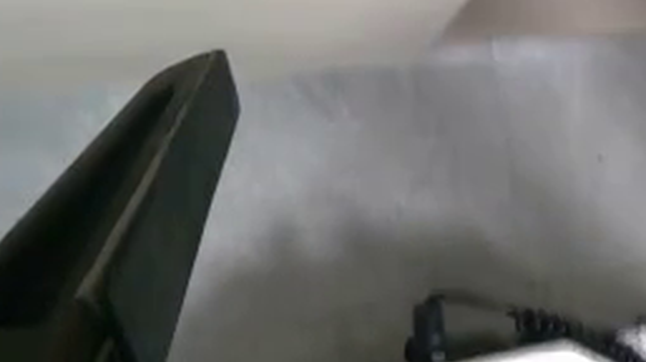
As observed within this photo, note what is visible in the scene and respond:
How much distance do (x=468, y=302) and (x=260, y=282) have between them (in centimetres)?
21.1

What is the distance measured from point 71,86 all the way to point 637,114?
602 mm

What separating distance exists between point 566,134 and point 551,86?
5.8 centimetres

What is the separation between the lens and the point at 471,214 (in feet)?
2.81

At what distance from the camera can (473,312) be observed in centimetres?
83.9

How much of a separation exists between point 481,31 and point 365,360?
34.0 cm

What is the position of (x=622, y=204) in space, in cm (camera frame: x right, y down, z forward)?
(33.7, 2.9, 88.3)

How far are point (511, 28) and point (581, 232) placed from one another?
255 millimetres

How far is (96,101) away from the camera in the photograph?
32.18 inches

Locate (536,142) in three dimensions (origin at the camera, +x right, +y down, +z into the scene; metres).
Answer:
(0.237, -0.043, 0.882)

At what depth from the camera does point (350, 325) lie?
82.4cm

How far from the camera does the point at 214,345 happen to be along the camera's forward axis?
804 mm

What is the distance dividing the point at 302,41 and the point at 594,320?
0.45 metres

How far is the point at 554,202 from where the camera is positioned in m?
0.87

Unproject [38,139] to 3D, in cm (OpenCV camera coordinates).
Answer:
(-25.3, -4.0, 80.3)

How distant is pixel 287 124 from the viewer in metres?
0.84

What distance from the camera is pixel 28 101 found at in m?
0.81

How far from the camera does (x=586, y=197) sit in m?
0.88
